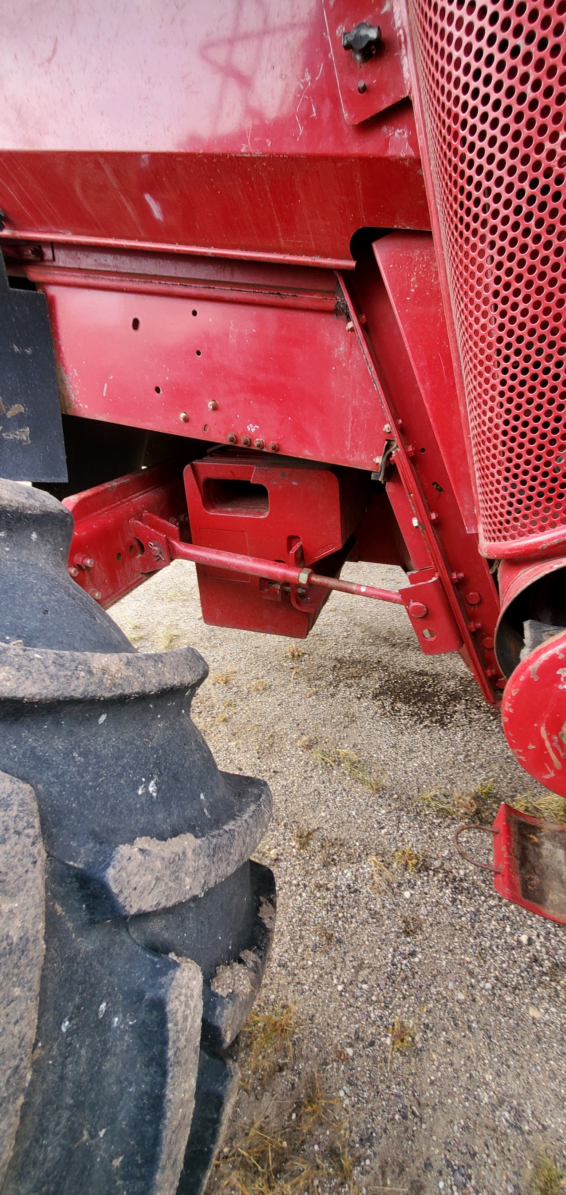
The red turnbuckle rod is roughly 0.03 m across.
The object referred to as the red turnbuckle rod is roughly 0.64 m long.
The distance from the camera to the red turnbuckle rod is 1.56 m.
